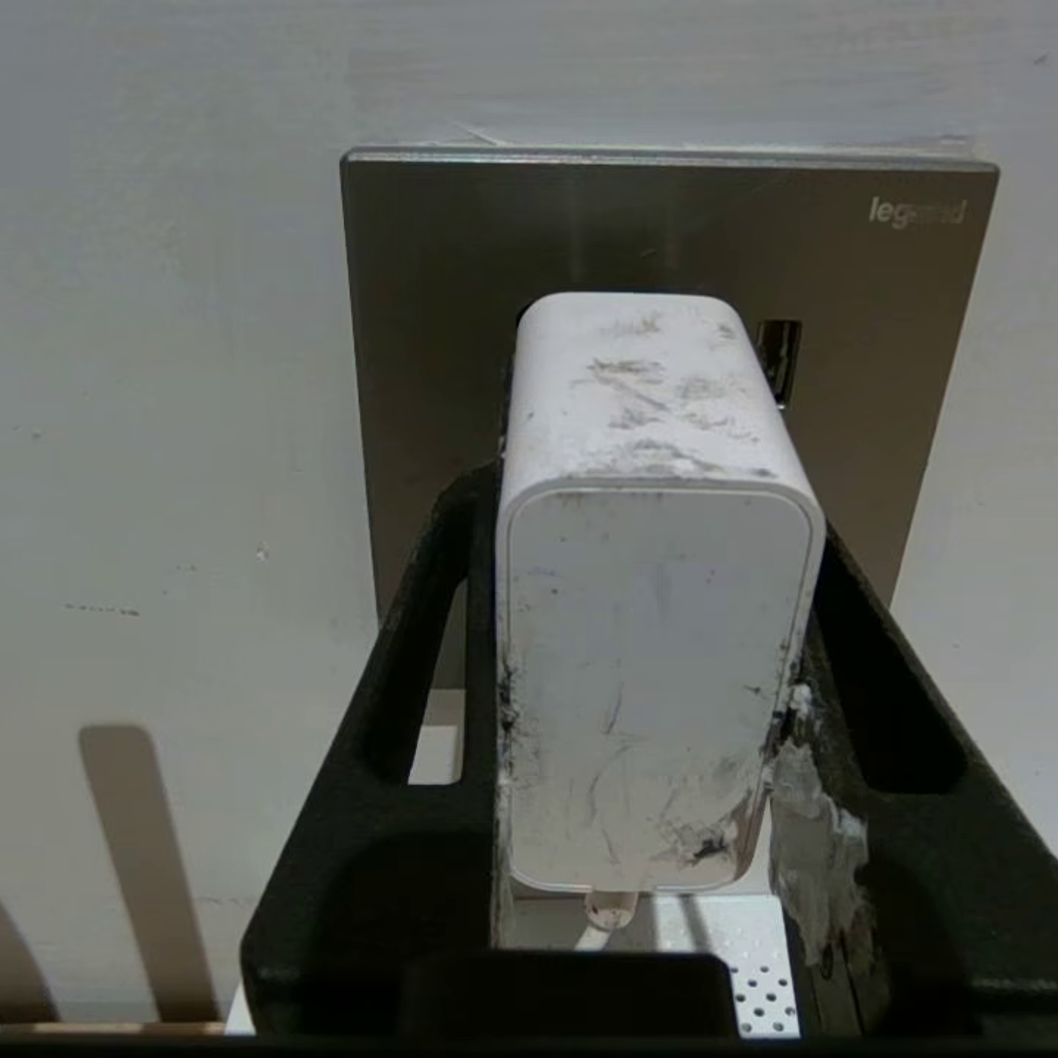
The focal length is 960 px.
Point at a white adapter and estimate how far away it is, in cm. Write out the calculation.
Position in the image: (660, 541)
Edges: (497, 589), (810, 598)
Apparent size = sqrt((810 - 497)**2 + (598 - 589)**2) = 313 px
True size ~ 2.9 cm
Distance = focal length * true size / apparent size = 960 * 2.9 / 313 = 8.9 cm
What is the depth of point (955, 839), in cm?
7.1
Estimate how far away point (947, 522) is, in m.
0.17
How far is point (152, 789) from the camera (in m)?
0.19
